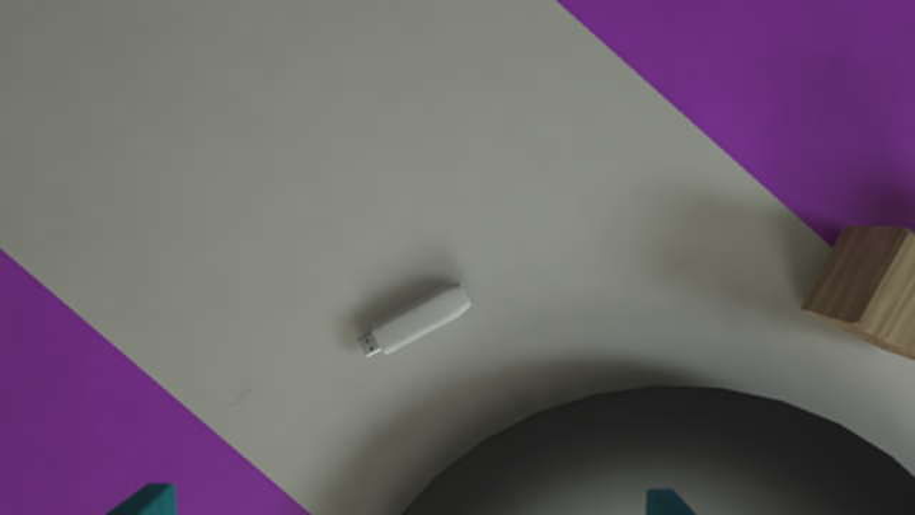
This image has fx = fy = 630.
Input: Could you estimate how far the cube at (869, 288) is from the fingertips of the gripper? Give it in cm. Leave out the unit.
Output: 17.2
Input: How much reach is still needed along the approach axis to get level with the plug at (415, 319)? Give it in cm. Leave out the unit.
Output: 11.8
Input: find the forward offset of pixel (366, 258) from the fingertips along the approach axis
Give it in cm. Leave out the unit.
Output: 12.7
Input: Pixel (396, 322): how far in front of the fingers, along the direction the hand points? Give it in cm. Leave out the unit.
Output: 11.8
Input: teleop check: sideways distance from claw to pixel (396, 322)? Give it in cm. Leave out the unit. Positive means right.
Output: -1.6
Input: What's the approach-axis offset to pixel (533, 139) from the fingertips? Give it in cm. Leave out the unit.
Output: 12.8
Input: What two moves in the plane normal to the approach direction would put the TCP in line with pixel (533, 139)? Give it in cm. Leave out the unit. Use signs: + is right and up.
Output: 3.6, 8.0
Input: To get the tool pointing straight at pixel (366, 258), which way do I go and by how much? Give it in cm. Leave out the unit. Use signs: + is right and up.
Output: -2.9, 3.4
